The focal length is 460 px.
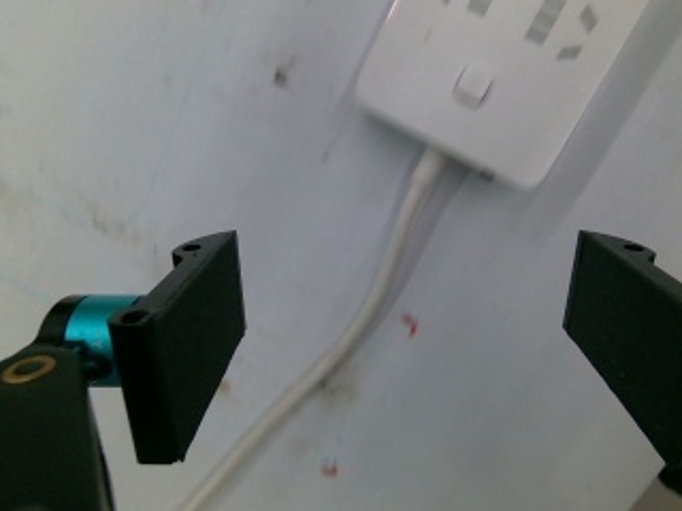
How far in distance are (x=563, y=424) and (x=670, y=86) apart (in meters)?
0.166

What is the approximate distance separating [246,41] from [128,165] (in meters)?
0.088

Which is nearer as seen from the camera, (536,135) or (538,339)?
(536,135)

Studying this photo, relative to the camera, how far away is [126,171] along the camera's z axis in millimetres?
245

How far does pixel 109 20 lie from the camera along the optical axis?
233 mm

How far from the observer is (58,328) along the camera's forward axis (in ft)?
0.261

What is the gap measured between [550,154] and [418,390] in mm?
132

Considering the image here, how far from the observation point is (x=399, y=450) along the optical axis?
24.5 cm

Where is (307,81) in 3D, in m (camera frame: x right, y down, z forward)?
(-0.015, -0.082, 0.220)

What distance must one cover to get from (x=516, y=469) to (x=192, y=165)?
229mm

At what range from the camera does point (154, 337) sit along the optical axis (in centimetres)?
7.1

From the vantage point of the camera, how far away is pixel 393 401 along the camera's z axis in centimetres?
24.1

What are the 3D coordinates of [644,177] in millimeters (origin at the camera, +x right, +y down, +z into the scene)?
(137, -35, 200)

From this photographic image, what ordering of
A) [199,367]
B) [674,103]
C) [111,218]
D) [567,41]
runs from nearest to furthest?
1. [199,367]
2. [567,41]
3. [674,103]
4. [111,218]

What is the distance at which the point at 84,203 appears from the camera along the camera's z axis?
0.831 ft

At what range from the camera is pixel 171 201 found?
244 mm

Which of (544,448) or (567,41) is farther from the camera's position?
(544,448)

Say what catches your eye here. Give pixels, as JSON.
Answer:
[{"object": "white cord", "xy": [382, 288]}]
